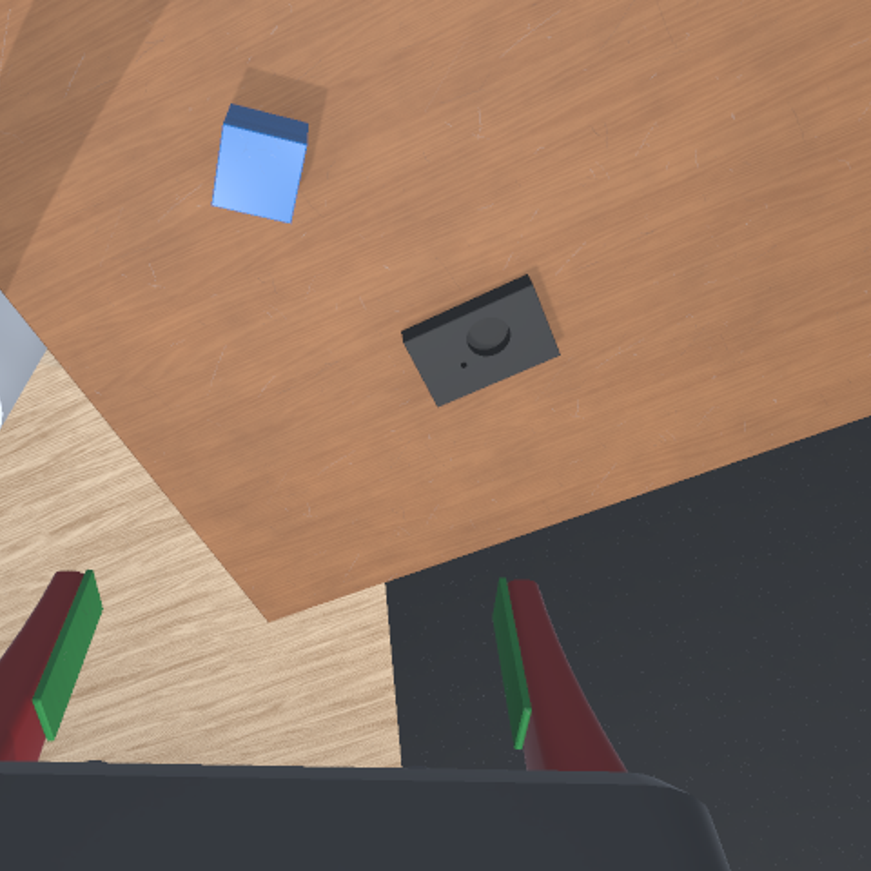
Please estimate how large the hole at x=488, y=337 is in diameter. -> approximately 2.7 cm
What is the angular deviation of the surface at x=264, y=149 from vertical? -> approximately 90°
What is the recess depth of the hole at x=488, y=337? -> approximately 0.9 cm
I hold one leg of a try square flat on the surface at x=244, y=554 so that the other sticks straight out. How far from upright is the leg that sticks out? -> approximately 0°
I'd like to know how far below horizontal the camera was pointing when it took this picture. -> approximately 53°
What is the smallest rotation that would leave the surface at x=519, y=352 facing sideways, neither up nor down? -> approximately 90°
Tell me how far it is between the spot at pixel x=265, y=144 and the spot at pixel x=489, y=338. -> approximately 18.6 cm
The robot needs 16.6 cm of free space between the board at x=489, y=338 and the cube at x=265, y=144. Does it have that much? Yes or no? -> no
